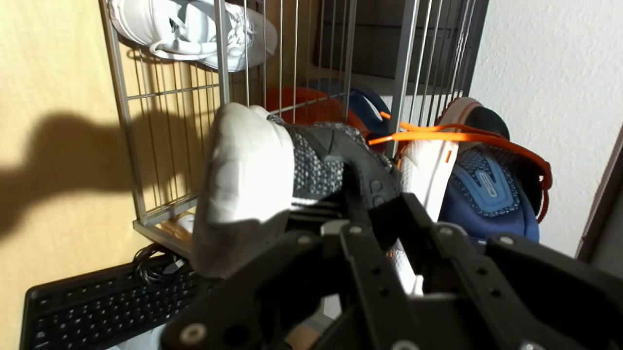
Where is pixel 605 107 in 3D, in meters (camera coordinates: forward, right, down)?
(0.726, 0.591, -0.138)

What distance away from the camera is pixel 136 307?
60.7 centimetres

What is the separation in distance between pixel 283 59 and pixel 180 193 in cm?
37.6

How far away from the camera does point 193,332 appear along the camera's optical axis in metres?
0.082

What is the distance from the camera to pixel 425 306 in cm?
9.2

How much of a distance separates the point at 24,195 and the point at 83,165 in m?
0.076

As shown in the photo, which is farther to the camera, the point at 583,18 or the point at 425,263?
the point at 583,18

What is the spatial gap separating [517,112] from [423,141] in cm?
63.4

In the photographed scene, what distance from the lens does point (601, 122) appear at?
28.99 inches

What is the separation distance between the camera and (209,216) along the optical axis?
0.487 feet

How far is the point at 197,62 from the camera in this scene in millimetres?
610

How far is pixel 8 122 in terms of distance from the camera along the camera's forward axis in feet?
1.354

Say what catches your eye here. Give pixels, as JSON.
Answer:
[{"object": "orange lace", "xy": [462, 136]}]

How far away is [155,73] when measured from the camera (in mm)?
551

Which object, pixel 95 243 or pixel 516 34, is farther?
pixel 516 34

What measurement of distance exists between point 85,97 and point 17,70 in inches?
3.06

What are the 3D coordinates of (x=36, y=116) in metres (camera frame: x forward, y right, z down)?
(0.435, -0.337, -0.072)

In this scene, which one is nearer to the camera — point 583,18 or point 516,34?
point 583,18
